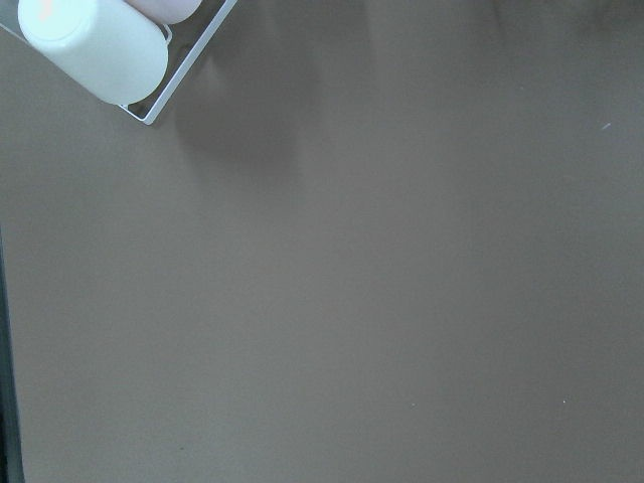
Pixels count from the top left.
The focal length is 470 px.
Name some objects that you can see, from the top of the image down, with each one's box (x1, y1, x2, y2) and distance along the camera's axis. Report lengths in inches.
1. white cup: [18, 0, 168, 105], 12.9 in
2. white metal rack: [0, 0, 237, 125], 17.8 in

